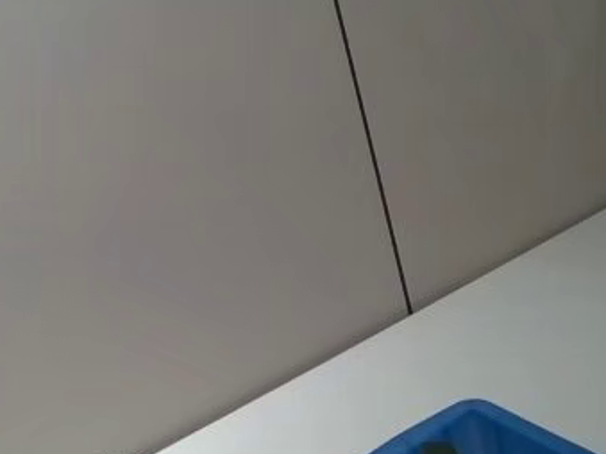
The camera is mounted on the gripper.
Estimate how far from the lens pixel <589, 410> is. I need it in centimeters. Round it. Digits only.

48

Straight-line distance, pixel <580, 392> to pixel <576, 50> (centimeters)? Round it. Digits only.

37

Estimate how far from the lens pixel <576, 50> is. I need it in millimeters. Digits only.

720

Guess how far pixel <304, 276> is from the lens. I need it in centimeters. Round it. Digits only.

60

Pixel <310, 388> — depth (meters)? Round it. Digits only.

0.58

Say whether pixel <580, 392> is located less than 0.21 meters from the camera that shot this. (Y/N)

N.

